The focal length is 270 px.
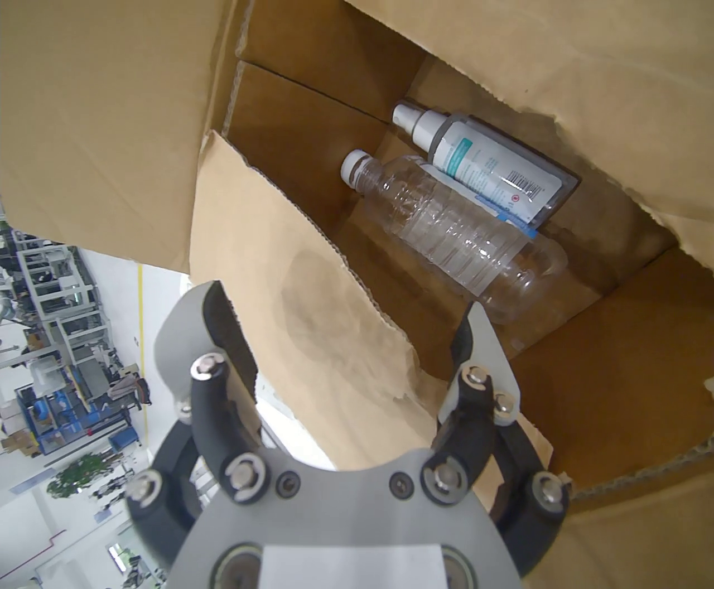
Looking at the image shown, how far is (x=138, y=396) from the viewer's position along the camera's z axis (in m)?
3.423

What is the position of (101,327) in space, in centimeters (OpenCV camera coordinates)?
(-340.2, 42.3, 351.4)

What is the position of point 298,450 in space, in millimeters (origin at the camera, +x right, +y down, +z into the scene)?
(-95, 302, 513)

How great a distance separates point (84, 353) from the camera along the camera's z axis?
3.666 metres

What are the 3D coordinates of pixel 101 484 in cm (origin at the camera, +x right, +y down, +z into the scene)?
(-479.9, 367.9, 473.3)

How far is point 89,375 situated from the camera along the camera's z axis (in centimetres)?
364.4

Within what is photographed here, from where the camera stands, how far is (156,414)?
3.484 metres

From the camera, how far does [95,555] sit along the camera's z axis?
468.1 centimetres

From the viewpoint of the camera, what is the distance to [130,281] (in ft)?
8.465

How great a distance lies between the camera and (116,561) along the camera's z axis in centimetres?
482.6

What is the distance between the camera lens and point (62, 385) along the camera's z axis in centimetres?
349.4

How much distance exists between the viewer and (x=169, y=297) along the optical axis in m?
2.130
